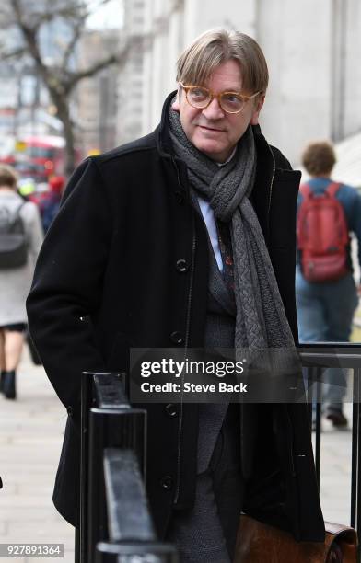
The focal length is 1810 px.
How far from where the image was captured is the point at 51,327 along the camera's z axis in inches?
169

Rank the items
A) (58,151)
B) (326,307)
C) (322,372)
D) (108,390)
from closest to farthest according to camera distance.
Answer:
(108,390) < (322,372) < (326,307) < (58,151)

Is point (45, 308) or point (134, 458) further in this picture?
point (45, 308)

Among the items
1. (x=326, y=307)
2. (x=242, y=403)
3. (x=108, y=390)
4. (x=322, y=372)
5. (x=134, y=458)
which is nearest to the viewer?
(x=134, y=458)

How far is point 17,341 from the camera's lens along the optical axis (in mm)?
14681

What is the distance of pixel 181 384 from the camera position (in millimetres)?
4366

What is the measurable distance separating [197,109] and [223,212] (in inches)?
10.2

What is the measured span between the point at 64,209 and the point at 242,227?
44cm

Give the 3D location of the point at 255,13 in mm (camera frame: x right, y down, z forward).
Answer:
(1029, -3680, 24746)

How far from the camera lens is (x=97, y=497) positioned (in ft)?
12.2

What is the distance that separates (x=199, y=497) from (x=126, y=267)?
0.58m

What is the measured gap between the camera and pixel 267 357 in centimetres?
441

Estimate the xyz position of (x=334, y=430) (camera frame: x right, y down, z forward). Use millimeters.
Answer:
(1022, 986, 11963)

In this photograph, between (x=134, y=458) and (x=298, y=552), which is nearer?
(x=134, y=458)

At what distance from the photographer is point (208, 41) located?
4.28 metres

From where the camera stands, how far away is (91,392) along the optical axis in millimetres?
4200

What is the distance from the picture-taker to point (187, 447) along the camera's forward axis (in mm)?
4265

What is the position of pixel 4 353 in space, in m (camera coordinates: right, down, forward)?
(-1.44, 0.59, 14.73)

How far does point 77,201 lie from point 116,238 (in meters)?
0.13

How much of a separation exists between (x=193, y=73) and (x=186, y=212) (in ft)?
1.11

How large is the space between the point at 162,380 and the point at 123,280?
26cm

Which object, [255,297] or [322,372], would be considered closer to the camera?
[255,297]

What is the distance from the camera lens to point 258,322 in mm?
4313
